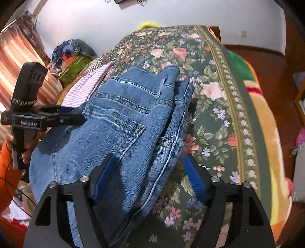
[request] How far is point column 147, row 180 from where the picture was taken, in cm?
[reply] Roughly 11.1 centimetres
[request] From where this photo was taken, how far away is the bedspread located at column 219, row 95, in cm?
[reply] Roughly 20.8 centimetres
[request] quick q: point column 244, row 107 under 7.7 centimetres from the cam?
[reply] No
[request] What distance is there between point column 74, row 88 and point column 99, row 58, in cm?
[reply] Roughly 71.5 centimetres
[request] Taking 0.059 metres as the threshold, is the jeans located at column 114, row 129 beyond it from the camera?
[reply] Yes
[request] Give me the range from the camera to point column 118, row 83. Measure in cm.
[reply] Roughly 20.0 centimetres
